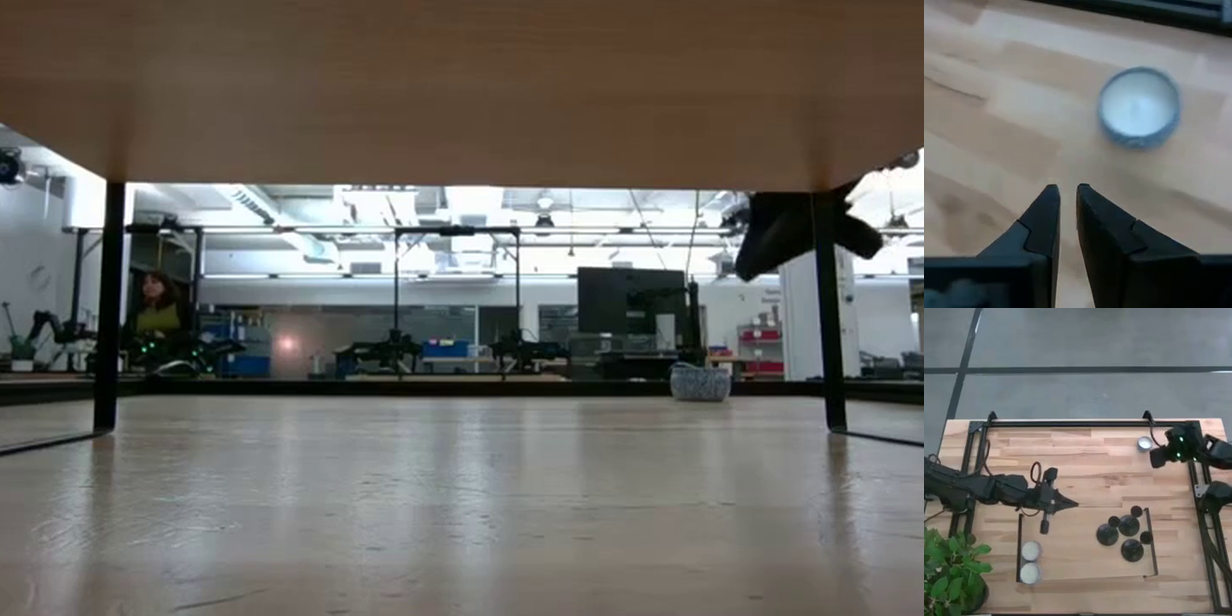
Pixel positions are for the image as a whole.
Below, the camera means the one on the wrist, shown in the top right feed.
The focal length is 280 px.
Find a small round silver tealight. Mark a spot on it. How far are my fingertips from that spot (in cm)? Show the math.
Where the fingertips would meet: at (1073, 200), depth: about 10.9 cm
Small round silver tealight: at (1139, 108), depth: about 21.2 cm
Forward = object depth - fingertip depth = 21.2 - 10.9 = 10.3 cm
Right of the fingertips: about 6.0 cm
Down from the fingertips: about -5.3 cm
Distance = sqrt(forward^2 + right^2 + down^2) = sqrt(10.3^2 + 6.0^2 + (-5.3)^2) = 13.0 cm
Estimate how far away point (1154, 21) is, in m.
0.27
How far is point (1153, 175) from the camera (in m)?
0.23
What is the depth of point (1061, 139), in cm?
25.9
